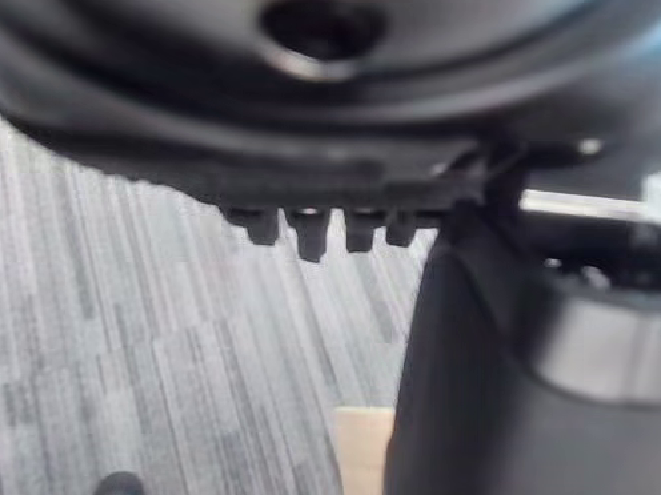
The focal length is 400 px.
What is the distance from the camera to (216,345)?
21.33 inches

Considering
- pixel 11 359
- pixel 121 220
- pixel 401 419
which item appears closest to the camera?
pixel 401 419

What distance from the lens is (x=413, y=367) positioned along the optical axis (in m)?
0.067

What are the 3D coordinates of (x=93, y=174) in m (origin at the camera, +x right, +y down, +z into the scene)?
(-0.327, -0.099, 0.566)

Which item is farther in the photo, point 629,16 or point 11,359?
point 11,359

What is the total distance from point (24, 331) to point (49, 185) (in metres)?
0.193

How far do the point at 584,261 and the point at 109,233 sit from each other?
599 mm

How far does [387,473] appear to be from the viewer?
0.242 feet

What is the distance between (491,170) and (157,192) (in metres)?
0.599

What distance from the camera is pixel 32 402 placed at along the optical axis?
18.34 inches

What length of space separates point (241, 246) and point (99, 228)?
0.187m

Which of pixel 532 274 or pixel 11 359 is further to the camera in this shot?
pixel 11 359

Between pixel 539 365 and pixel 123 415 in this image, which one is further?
pixel 123 415

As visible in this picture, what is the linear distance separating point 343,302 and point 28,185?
0.455 meters

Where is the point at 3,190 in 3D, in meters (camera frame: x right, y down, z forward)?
(-0.418, -0.072, 0.526)

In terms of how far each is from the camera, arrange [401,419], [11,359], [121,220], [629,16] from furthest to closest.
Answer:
[121,220] > [11,359] > [401,419] > [629,16]

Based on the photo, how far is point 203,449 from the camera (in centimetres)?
49.7

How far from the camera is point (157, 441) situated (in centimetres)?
48.7

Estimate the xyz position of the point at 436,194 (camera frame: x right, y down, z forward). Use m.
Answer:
(0.017, -0.008, 0.062)

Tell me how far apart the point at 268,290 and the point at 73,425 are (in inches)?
11.00

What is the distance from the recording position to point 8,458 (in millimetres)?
442

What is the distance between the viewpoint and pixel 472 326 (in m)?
0.051

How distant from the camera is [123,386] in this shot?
49.6 centimetres
